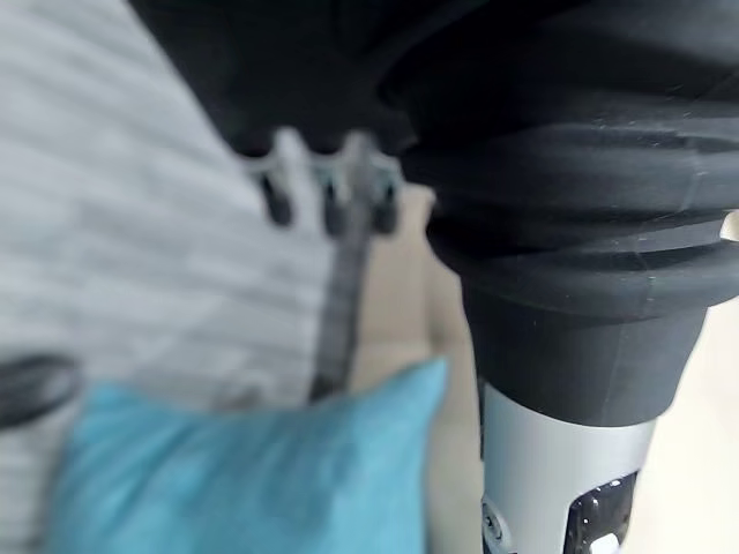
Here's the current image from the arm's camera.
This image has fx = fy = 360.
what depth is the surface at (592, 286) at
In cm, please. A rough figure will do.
The camera is 9 cm from the surface at (592, 286).
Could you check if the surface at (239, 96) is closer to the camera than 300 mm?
yes
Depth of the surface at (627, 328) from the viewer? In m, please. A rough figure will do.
About 0.10 m.
